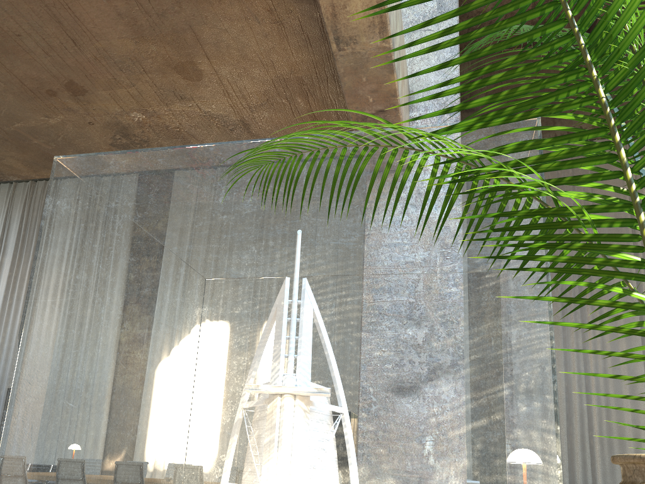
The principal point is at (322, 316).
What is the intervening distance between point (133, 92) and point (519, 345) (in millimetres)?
48579

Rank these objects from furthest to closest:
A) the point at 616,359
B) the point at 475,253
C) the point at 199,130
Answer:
the point at 475,253
the point at 616,359
the point at 199,130

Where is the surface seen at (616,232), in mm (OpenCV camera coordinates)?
(6426, -1837, 12106)

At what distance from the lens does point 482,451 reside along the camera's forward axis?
58431 millimetres

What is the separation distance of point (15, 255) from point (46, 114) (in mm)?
12562

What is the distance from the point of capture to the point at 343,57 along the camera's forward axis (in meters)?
3.13

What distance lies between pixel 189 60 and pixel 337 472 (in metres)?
33.5

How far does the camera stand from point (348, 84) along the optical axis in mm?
3349

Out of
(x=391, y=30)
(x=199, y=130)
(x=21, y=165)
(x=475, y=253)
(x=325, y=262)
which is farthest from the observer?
(x=325, y=262)

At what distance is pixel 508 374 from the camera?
1799 inches

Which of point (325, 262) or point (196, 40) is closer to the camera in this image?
point (196, 40)

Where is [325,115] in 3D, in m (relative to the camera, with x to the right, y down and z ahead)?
(0.03, -1.64, 4.52)

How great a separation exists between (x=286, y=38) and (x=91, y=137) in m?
2.26

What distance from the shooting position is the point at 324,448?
118 ft

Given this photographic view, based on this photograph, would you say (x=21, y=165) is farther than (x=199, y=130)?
Yes

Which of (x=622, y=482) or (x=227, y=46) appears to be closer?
(x=622, y=482)

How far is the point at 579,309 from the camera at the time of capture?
11.9 m

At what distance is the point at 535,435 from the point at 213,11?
50118 millimetres

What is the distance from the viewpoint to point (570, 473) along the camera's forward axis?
36.3 ft

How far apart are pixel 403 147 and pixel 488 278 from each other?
63.5 m

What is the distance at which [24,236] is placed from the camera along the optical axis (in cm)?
1564

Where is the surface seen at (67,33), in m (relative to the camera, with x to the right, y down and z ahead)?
(-1.74, -1.94, 3.78)

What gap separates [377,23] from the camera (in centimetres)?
288
